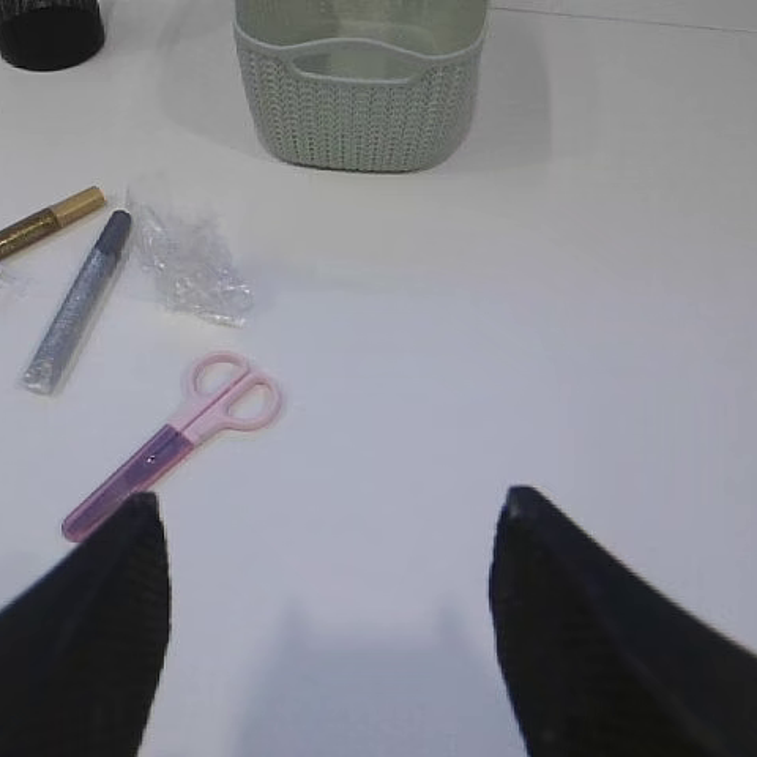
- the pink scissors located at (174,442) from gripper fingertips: 0.266 meters
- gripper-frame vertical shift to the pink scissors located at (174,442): down by 0.123 meters
